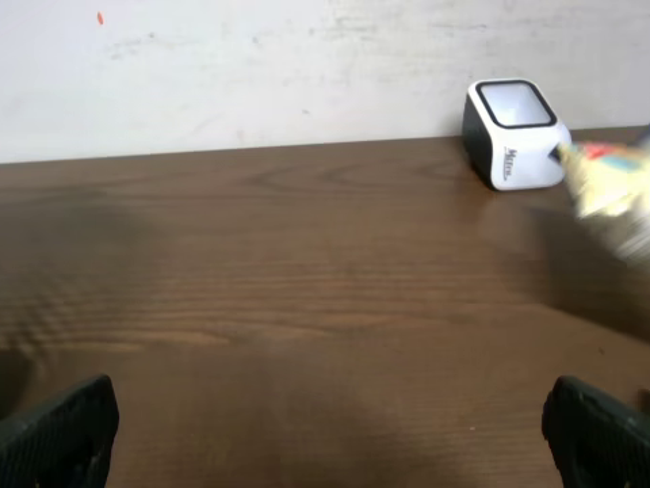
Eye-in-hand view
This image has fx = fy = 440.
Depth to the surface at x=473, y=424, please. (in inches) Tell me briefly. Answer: Relative to the camera, the surface at x=473, y=424 sits at a depth of 10.1 in.
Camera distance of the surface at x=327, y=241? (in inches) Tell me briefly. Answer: The estimated depth of the surface at x=327, y=241 from the camera is 16.2 in.
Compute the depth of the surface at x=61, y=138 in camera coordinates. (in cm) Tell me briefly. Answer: The estimated depth of the surface at x=61, y=138 from the camera is 55.9 cm.
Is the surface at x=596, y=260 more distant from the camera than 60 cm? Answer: No
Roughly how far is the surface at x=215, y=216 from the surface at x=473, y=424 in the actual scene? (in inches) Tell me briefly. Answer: Going straight from the surface at x=215, y=216 to the surface at x=473, y=424 covers 12.2 in.
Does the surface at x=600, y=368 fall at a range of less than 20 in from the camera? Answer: Yes
